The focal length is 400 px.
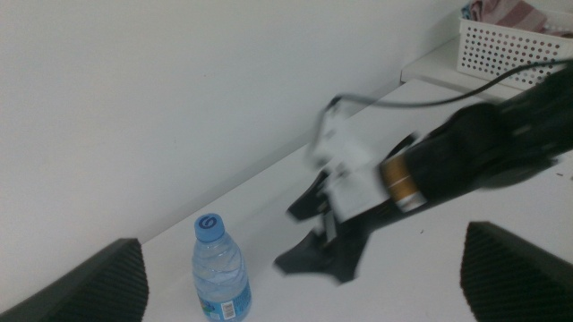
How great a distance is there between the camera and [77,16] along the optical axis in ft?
1.573

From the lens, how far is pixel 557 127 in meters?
0.281

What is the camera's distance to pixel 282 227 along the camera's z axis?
2.095ft

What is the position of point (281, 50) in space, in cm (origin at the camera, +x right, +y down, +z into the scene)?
(-1.6, -19.8, 70.9)

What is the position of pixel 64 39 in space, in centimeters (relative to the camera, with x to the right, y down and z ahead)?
(-26.8, -14.6, 48.1)

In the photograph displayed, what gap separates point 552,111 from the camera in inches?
11.19

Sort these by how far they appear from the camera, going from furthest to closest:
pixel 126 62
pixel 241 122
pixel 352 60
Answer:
pixel 352 60
pixel 241 122
pixel 126 62

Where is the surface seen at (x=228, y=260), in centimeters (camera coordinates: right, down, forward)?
(-7.1, 11.1, 46.3)

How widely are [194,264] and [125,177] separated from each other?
229 mm

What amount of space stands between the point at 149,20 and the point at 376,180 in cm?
37.8

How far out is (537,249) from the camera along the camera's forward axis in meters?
0.096

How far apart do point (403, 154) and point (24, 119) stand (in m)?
0.444

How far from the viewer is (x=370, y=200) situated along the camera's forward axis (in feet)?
1.169

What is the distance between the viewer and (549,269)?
0.281 ft

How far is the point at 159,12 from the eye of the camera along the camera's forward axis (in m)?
0.541

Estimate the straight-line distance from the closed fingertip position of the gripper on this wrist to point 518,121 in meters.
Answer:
0.250

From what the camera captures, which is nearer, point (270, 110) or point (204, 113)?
point (204, 113)

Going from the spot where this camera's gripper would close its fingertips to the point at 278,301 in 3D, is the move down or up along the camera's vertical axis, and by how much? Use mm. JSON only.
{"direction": "down", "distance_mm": 156}

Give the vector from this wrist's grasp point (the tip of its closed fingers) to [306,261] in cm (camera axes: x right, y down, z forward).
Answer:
(1.2, 6.6, 26.9)

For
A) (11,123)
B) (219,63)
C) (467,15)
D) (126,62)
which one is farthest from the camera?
(467,15)

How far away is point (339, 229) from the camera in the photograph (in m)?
0.367

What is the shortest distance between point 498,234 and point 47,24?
51.8cm

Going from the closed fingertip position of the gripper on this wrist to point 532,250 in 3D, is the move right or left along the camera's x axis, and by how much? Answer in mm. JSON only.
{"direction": "right", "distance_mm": 52}

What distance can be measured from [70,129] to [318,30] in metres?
0.447

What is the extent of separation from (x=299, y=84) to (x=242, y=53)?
0.155 meters

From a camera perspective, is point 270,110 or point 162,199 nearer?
point 162,199

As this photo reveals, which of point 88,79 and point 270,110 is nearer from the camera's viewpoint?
point 88,79
